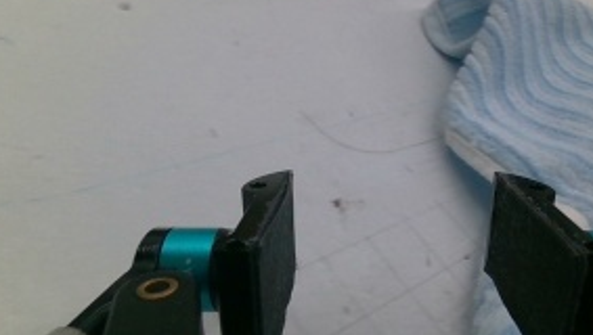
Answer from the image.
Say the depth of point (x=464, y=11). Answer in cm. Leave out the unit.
27.7
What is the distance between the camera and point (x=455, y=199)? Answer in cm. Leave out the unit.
18.6
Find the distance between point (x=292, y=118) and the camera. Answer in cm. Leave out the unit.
20.4
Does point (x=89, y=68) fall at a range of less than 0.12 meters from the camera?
No.
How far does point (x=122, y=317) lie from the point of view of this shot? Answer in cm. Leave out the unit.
6.3
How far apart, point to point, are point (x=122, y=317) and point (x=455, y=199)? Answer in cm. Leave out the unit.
15.3
